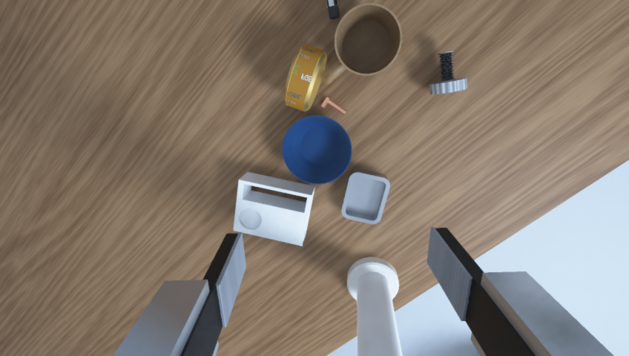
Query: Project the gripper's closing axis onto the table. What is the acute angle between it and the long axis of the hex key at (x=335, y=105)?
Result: 35 deg
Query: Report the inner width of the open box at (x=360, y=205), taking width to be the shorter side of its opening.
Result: 5.2 centimetres
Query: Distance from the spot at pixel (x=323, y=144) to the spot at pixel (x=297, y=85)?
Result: 12.5 centimetres
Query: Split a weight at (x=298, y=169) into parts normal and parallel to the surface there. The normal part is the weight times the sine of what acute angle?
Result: 29 deg
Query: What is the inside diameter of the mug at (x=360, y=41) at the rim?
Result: 7.7 centimetres
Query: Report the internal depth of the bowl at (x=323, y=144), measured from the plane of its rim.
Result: 3.6 centimetres
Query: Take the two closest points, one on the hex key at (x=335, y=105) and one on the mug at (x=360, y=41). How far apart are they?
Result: 2.9 centimetres
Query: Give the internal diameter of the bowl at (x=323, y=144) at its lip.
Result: 10.2 centimetres
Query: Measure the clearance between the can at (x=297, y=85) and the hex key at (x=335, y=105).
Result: 1.4 centimetres
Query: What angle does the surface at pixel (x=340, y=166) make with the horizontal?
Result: 61 deg
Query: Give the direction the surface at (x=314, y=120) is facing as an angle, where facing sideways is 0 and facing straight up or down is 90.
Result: 29 deg
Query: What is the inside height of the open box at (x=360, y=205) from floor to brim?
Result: 1.6 centimetres
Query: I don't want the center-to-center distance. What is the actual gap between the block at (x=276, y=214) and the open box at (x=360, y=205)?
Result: 5.1 centimetres
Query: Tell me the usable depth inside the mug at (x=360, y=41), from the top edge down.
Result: 7.0 centimetres
